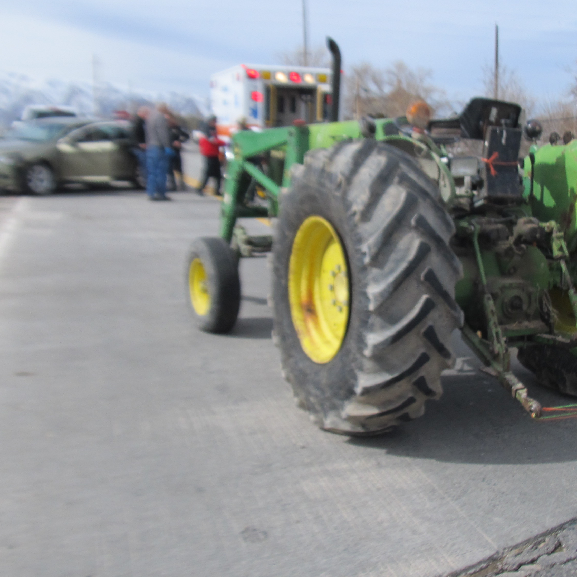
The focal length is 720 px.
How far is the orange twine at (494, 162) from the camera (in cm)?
408.6
